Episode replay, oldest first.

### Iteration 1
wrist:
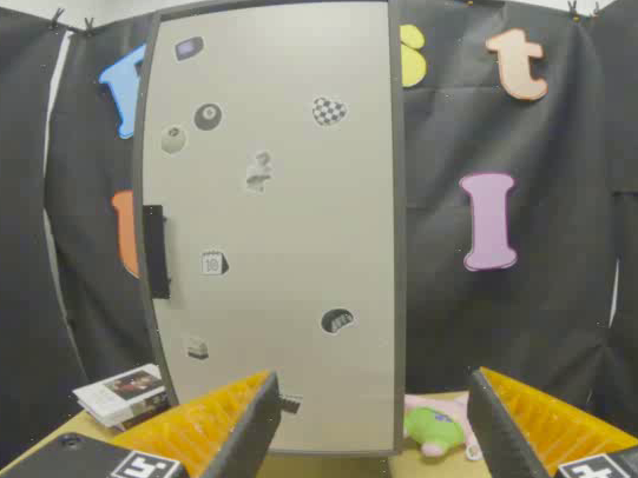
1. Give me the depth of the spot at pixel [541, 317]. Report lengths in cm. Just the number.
98.8
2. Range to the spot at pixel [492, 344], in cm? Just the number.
104.8
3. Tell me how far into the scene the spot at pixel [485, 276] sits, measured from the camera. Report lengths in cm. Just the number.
102.1
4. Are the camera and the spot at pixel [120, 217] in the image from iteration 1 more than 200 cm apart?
no
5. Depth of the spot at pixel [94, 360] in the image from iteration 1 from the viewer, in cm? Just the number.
116.9

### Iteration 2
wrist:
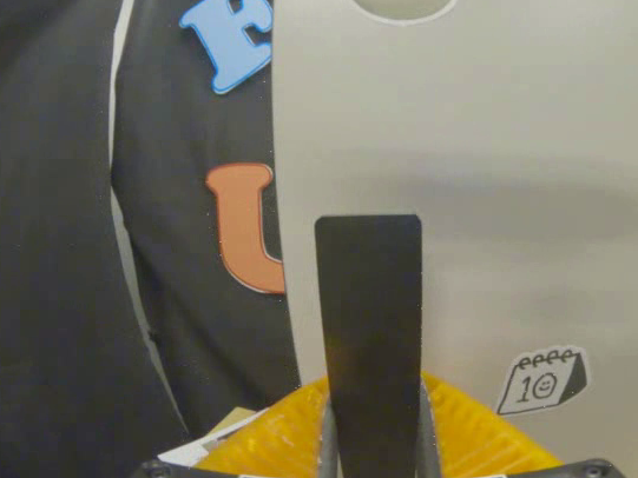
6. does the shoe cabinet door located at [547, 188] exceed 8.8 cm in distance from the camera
yes

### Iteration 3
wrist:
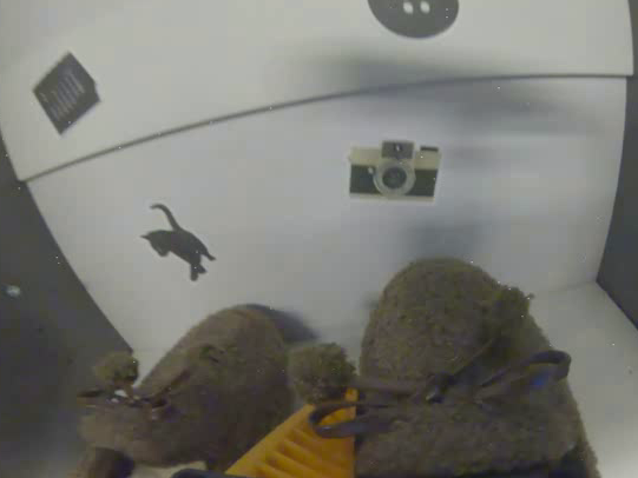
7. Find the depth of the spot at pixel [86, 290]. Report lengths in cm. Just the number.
22.1
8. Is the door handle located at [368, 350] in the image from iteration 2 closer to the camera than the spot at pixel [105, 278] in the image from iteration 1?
yes

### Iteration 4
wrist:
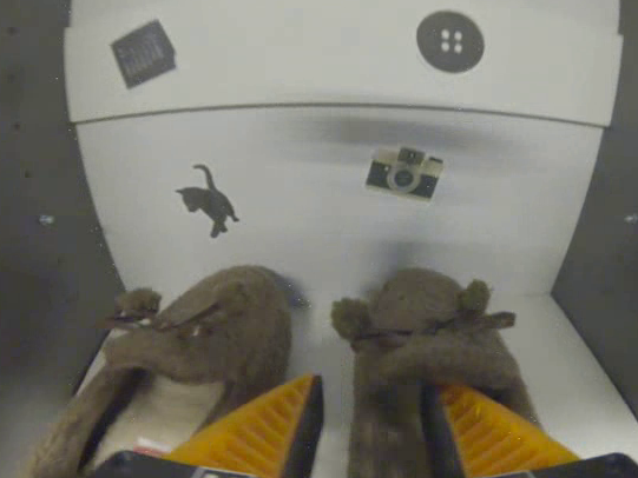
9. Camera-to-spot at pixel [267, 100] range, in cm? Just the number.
18.4
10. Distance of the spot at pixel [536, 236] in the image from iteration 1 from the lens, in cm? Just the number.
98.6

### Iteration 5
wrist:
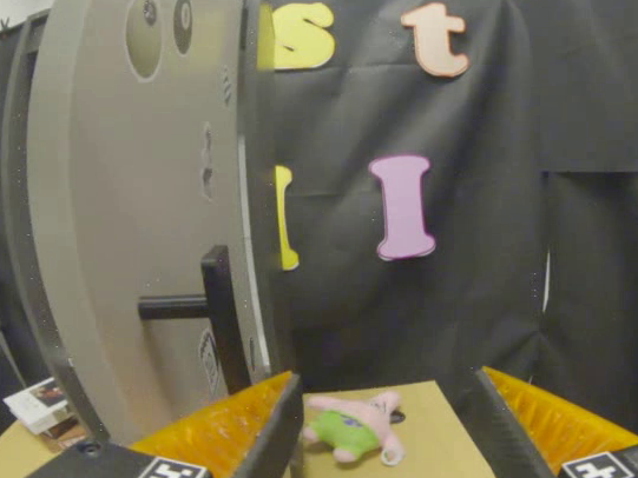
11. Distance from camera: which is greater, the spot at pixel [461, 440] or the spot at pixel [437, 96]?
spot at pixel [437, 96]

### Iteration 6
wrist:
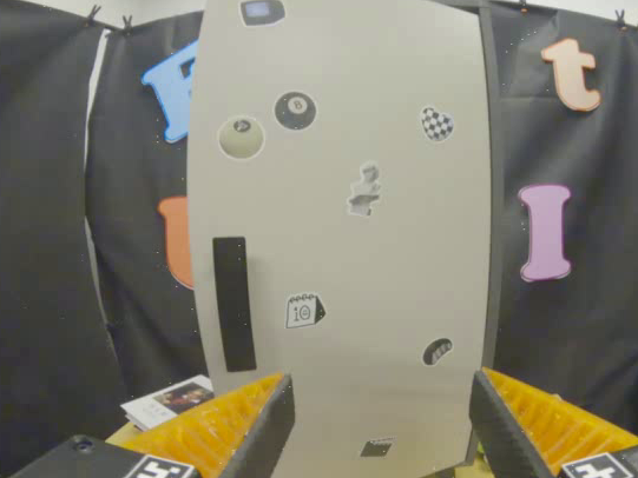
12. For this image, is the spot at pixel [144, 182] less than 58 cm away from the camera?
no
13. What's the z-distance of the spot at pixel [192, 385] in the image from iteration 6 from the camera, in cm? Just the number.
84.3
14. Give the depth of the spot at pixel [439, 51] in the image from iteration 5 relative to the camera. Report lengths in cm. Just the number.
84.6
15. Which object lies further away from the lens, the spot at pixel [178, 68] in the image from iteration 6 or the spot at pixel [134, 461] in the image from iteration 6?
spot at pixel [178, 68] in the image from iteration 6
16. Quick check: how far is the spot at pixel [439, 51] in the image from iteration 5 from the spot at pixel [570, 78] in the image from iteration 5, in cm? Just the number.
35.4
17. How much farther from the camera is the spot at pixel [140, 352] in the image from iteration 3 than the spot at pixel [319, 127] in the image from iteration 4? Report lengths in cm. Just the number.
6.3
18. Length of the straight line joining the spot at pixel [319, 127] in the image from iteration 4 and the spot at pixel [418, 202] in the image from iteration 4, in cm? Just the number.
7.6
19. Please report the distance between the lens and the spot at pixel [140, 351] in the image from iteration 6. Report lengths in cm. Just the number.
103.4
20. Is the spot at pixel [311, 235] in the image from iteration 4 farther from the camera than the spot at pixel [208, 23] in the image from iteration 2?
no
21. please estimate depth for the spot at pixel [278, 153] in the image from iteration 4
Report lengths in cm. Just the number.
20.2
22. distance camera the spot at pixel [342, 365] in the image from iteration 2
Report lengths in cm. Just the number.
12.6
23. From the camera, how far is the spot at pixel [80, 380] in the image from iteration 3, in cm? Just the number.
19.8
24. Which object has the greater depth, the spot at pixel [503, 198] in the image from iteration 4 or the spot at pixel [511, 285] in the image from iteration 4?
spot at pixel [511, 285] in the image from iteration 4
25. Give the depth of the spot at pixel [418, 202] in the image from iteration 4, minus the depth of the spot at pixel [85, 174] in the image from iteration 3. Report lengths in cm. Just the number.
5.1
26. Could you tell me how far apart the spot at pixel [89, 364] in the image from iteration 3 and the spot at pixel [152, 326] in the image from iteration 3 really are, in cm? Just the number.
6.0
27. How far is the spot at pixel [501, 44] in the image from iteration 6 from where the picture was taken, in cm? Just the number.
84.8
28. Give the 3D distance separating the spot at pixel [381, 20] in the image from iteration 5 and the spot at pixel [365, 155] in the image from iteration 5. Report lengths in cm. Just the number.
44.2
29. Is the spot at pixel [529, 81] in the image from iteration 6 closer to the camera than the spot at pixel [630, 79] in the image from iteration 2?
no
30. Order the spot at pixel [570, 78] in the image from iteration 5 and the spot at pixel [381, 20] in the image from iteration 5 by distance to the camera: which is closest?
spot at pixel [570, 78] in the image from iteration 5
